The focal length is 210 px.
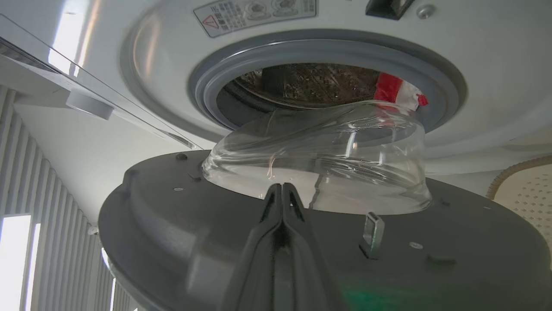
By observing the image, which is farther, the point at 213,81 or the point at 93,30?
the point at 213,81

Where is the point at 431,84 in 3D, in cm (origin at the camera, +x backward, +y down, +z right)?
(-16.6, -5.7, 12.7)

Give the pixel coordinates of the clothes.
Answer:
[394, 89]

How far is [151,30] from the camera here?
0.142 meters

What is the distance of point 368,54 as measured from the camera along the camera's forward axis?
0.473 ft

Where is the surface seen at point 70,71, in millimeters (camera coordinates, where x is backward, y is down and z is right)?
(-198, -82, -203)

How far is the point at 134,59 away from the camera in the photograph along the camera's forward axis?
7.01 inches

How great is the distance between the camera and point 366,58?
0.149m

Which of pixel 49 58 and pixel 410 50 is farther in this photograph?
pixel 49 58

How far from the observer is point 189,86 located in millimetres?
244

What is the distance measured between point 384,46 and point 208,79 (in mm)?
162

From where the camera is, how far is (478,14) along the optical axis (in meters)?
0.101

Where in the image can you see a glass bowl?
(319,159)

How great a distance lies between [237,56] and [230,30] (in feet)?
0.090

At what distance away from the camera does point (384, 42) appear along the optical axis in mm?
136

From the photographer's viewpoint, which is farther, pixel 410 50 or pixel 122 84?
pixel 122 84

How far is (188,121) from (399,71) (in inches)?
13.61

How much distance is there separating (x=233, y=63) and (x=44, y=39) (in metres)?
0.141

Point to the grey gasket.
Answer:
[207, 93]

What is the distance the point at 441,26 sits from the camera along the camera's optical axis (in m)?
0.114
